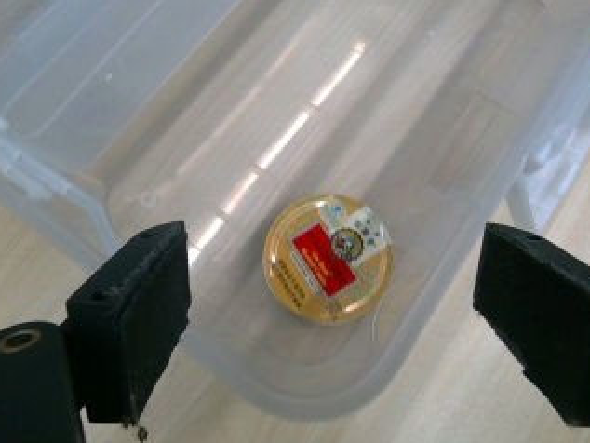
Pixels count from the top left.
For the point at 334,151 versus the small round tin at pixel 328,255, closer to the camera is the small round tin at pixel 328,255.
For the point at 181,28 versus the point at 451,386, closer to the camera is the point at 451,386.
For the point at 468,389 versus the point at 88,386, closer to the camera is the point at 88,386.
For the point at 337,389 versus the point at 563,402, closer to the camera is the point at 563,402.
